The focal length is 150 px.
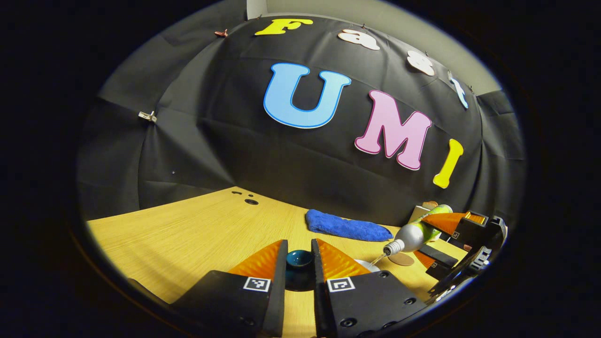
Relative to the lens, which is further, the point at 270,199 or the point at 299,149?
the point at 270,199

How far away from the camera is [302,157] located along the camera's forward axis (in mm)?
580

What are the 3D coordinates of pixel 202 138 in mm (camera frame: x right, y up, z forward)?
(-424, 176, 538)

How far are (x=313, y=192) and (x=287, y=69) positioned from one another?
0.608m

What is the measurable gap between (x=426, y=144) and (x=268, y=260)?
2.545ft

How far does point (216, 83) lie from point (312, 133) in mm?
516

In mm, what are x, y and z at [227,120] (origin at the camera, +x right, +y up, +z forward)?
(-306, 254, 540)

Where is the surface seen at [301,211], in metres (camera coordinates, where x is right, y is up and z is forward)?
(0.006, -0.171, 0.602)

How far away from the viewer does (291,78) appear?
1.637 feet

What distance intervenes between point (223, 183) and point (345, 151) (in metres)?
0.552

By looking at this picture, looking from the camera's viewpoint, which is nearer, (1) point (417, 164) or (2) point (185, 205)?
(2) point (185, 205)

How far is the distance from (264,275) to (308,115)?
22.28 inches

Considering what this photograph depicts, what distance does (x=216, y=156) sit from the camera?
0.587m

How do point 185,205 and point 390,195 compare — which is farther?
point 390,195

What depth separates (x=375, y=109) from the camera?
0.509 metres

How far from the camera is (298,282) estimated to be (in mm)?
89

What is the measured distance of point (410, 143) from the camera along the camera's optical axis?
0.516 meters

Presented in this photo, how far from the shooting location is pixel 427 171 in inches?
20.81

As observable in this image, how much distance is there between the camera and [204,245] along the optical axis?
193 mm

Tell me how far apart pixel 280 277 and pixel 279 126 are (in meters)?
0.560

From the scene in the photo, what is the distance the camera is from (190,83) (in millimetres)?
405
